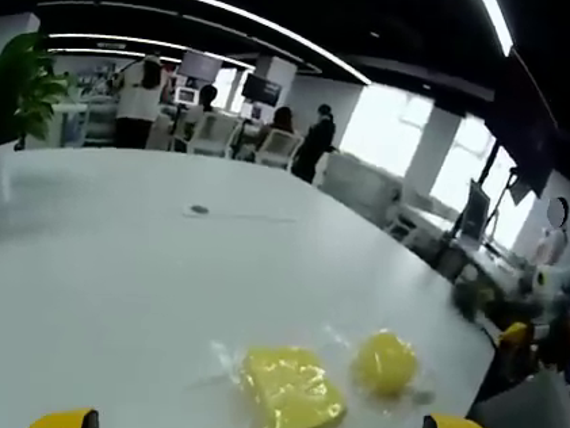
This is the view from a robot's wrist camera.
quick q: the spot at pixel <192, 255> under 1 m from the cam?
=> Yes.
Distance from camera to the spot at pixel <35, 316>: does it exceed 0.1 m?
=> Yes.
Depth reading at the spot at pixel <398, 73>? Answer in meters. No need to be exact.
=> 4.2 m.
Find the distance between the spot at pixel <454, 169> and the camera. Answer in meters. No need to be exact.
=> 4.1 m.
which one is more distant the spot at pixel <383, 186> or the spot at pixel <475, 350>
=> The spot at pixel <383, 186>.
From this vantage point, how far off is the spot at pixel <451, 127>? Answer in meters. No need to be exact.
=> 4.2 m.
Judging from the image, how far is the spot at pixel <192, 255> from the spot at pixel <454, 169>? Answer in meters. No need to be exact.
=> 4.8 m.
